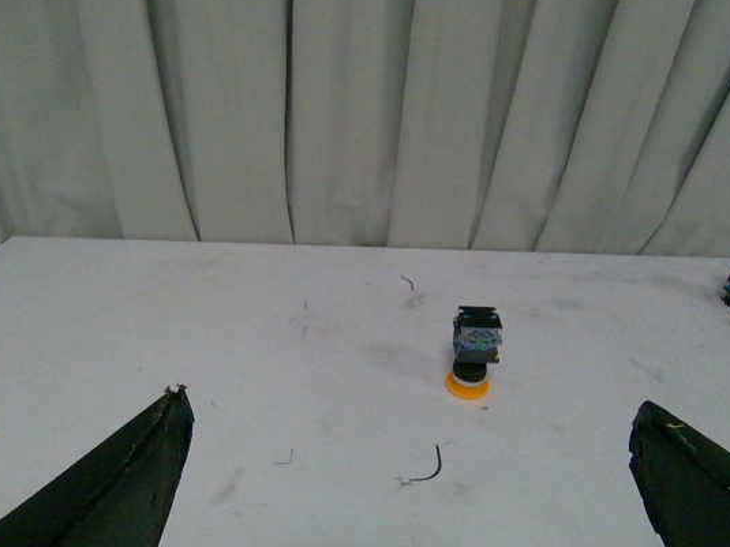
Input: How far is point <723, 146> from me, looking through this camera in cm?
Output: 61.6cm
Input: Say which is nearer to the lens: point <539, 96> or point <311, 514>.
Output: Point <311, 514>
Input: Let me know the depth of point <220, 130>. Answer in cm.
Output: 60.2cm
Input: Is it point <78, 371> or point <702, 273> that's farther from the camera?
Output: Point <702, 273>
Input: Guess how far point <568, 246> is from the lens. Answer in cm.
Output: 70.3cm
